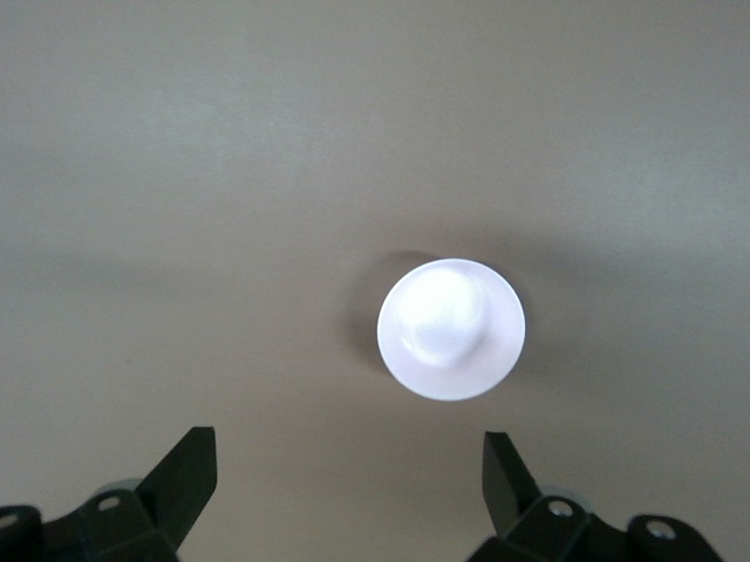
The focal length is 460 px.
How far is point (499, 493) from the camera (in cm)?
12.9
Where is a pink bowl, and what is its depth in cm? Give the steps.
Location: (451, 329)
Edges: (376, 330), (525, 330)
Size in pixels = 525 - 376 = 149 px
Physical size: about 12.2 cm
Distance from the camera = focal length * physical size / size in pixels = 460 * 12.2 / 149 = 37.7 cm
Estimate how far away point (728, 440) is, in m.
0.430
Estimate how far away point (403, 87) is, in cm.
37.0
